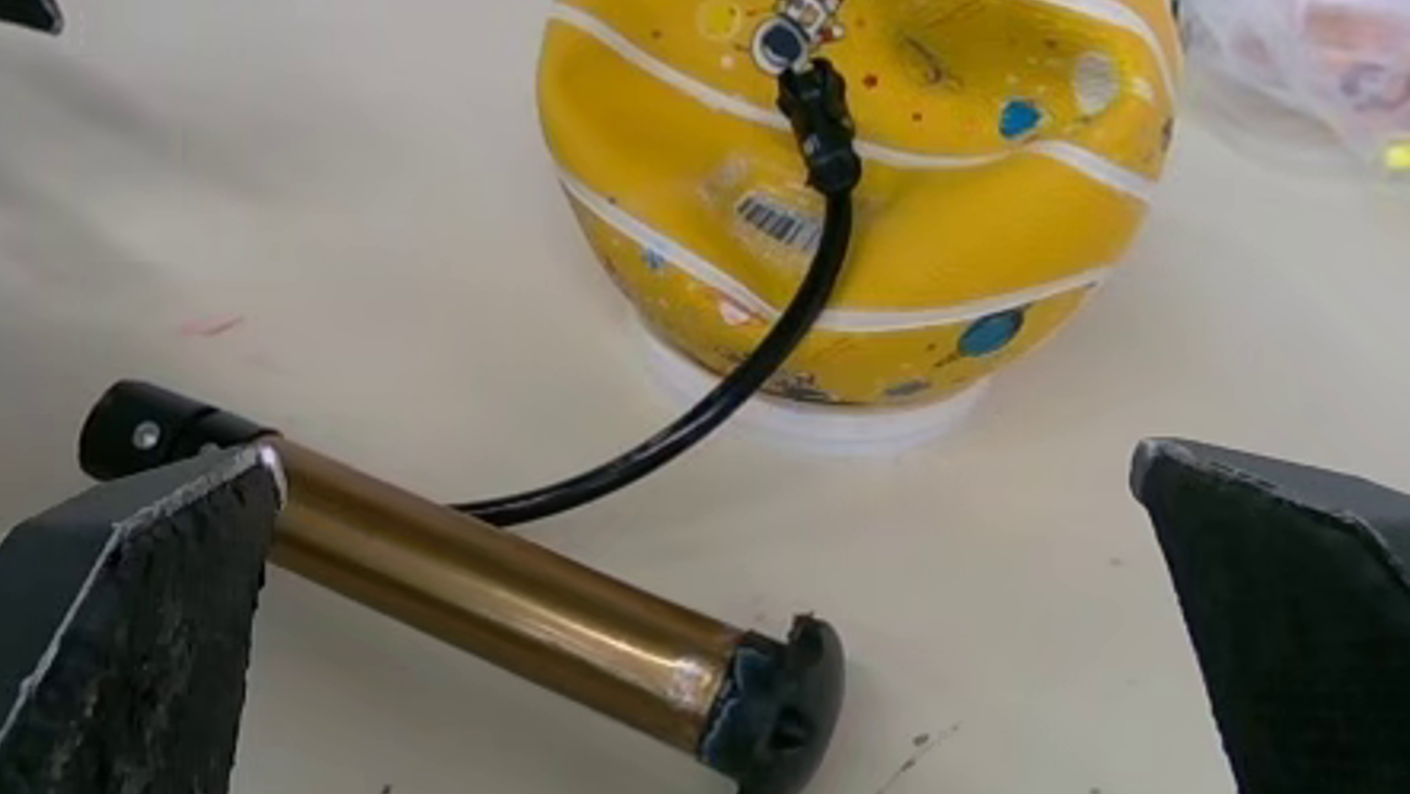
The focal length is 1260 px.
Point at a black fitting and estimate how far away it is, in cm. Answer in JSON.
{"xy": [815, 87], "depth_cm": 33.6}
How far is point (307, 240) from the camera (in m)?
0.449
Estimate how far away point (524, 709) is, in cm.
29.4
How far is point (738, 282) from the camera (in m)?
0.334
